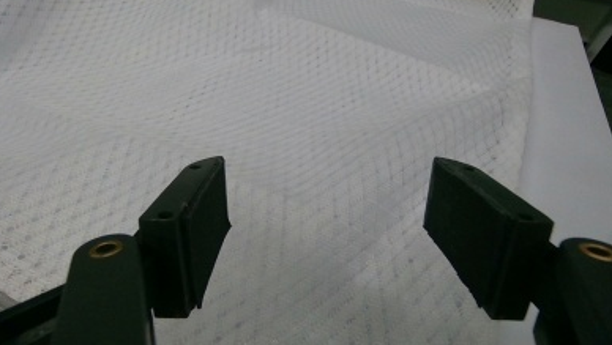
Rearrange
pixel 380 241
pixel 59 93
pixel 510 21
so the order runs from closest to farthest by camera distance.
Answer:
pixel 380 241, pixel 59 93, pixel 510 21

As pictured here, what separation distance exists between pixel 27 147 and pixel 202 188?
139 millimetres

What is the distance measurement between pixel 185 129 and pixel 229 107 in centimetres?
2.9

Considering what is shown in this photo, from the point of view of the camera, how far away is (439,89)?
0.22 meters

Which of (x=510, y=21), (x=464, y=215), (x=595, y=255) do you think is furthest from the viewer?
(x=510, y=21)

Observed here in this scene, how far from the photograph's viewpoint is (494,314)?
0.08 meters

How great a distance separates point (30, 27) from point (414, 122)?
24.4 centimetres

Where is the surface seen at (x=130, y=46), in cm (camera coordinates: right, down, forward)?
(-11.9, -8.6, 22.7)

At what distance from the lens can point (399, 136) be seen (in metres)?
0.18

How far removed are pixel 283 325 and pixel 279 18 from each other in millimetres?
206

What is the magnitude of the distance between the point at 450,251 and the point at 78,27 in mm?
266

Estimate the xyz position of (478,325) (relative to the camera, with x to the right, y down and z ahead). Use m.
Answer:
(0.062, 0.055, 0.125)

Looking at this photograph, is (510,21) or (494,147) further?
(510,21)

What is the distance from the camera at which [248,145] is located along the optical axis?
0.578 feet

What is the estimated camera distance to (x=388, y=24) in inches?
10.87

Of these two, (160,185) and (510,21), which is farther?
(510,21)

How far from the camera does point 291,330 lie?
0.393 feet

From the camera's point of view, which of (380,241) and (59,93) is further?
(59,93)

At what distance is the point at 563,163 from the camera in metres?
0.19

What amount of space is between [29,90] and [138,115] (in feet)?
0.23

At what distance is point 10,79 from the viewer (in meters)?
0.20

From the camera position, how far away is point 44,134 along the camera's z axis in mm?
170

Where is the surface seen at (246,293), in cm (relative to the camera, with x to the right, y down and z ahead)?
(-2.2, 4.5, 12.6)
